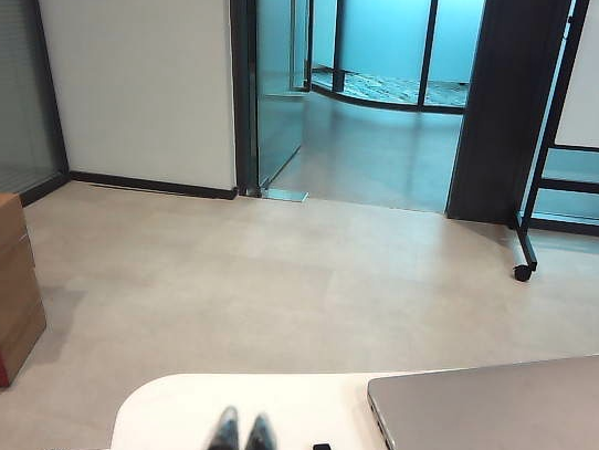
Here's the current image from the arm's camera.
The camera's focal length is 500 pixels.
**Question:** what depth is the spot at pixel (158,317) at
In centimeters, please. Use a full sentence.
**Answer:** Looking through the camera, the spot at pixel (158,317) is about 166.1 centimeters away.

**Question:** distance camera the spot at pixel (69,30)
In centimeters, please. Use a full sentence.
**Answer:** The estimated depth of the spot at pixel (69,30) from the camera is 242.5 centimeters.

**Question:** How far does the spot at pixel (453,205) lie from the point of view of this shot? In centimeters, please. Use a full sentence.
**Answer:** The z-distance from the camera to the spot at pixel (453,205) is 242.5 centimeters.

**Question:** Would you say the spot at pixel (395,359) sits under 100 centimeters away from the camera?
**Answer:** no

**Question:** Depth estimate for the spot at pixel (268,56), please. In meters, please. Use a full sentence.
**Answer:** The camera sees the spot at pixel (268,56) at a depth of 2.528 meters.

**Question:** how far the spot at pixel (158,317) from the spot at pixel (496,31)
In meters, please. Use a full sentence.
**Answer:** The vector from the spot at pixel (158,317) to the spot at pixel (496,31) has a length of 1.714 meters.

